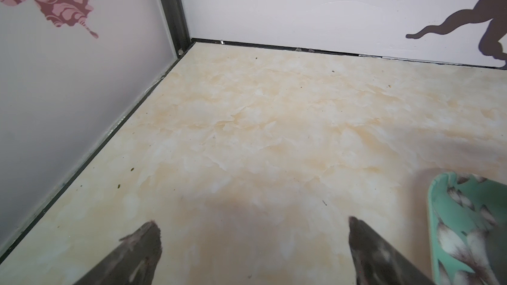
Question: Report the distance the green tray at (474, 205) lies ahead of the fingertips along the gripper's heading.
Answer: 7.3 centimeters or so.

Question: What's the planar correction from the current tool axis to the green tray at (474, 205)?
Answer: The gripper should go 21.0 centimeters right and 6.4 centimeters down.

